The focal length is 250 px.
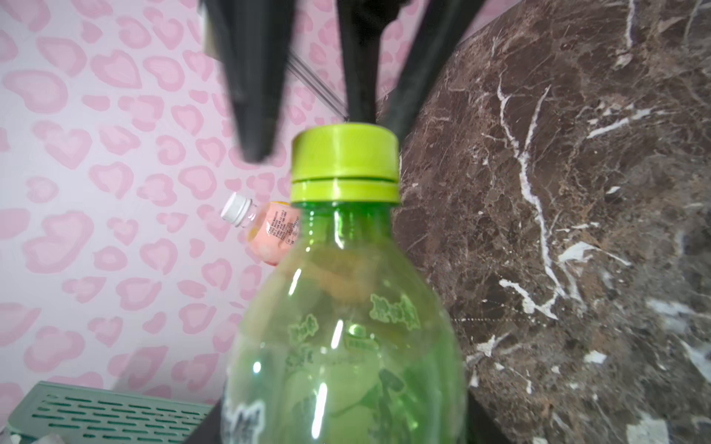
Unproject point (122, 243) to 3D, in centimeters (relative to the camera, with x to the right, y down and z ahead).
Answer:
(-41.2, 3.9, 45.5)

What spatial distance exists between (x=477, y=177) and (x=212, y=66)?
63.4cm

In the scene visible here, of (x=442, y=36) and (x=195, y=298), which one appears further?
(x=195, y=298)

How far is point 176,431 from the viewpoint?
31.8 cm

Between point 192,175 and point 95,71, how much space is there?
0.758ft

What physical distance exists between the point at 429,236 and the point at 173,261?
1.611 feet

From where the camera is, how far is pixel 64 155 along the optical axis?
1.402 feet

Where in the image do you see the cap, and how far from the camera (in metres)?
(344, 161), 0.056 metres

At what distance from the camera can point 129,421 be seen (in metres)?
0.30

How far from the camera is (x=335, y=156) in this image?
56 millimetres

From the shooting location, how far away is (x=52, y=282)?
39.9 cm

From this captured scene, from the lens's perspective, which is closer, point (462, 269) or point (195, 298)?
point (462, 269)

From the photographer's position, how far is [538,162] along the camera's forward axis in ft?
0.83

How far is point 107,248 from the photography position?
1.451ft

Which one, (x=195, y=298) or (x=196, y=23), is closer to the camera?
(x=195, y=298)

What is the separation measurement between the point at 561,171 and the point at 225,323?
610mm

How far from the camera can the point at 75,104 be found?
1.456 feet

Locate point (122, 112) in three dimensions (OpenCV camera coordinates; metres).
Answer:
(-0.436, -0.196, 0.480)
